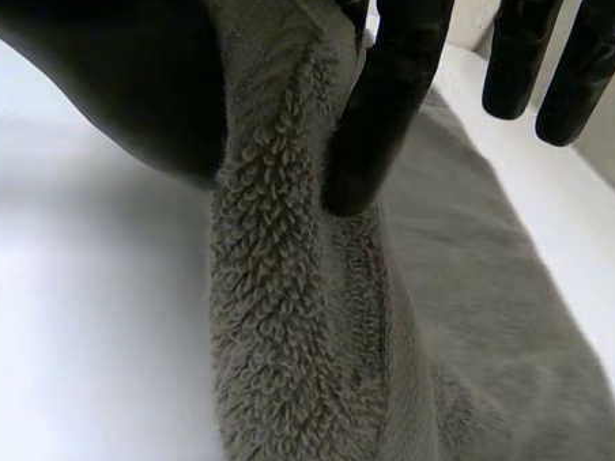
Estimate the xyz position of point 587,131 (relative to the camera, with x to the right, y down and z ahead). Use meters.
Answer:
(0.427, -0.152, 0.797)

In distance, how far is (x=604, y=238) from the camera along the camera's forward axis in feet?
1.94

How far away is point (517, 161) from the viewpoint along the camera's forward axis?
656 millimetres

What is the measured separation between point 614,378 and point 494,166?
0.28 m

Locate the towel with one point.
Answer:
(312, 392)

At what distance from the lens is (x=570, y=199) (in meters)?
0.64

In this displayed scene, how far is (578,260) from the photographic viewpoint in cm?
52.2

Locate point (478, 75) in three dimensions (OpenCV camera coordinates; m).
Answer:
(0.282, -0.255, 0.881)

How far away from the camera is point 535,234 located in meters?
0.53

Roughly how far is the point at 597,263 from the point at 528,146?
23.8 centimetres

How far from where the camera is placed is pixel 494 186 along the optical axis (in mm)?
572

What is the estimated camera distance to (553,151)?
75.1 cm

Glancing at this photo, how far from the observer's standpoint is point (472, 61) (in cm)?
93.7
